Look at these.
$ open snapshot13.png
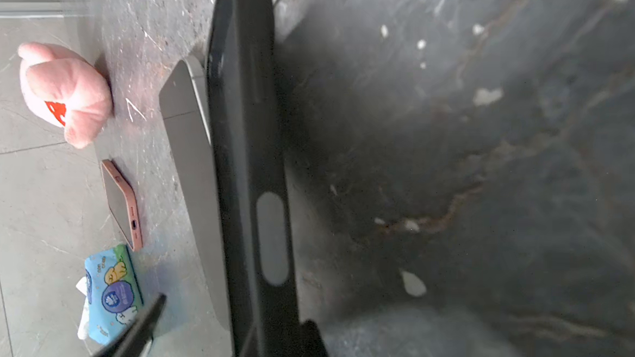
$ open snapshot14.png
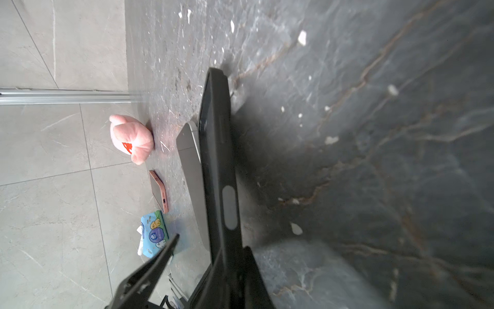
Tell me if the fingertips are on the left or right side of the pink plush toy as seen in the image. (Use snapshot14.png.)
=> right
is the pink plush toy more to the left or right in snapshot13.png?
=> left
